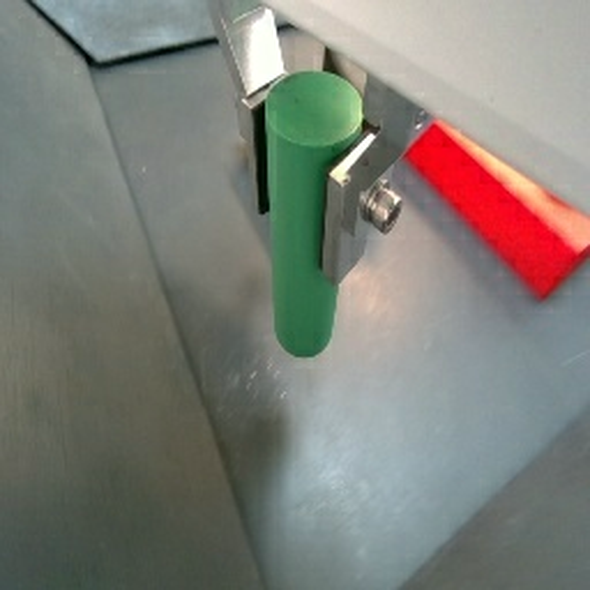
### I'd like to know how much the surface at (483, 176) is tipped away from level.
89 deg

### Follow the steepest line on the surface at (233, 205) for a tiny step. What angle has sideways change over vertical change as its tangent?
90 deg

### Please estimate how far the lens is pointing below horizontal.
52 deg

